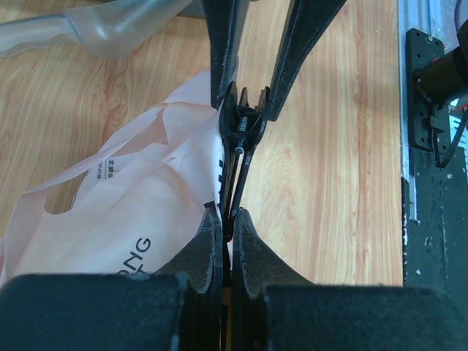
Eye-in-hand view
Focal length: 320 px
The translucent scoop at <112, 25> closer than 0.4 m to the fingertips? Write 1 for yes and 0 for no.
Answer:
1
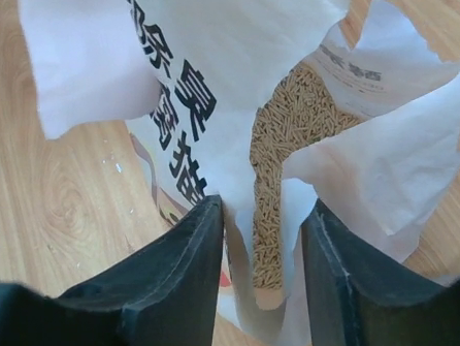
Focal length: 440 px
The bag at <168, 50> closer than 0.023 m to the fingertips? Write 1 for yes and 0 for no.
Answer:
0
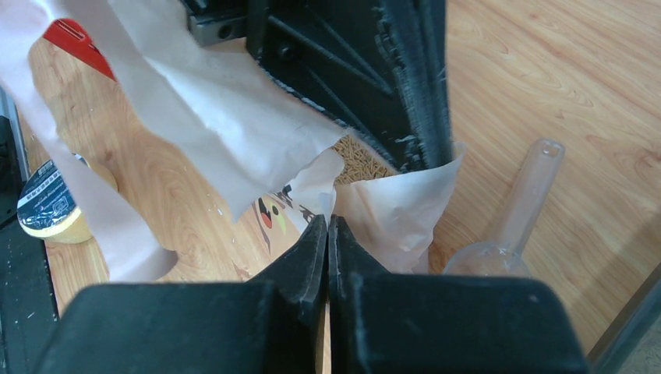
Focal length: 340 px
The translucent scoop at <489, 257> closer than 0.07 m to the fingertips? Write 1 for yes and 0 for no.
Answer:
0
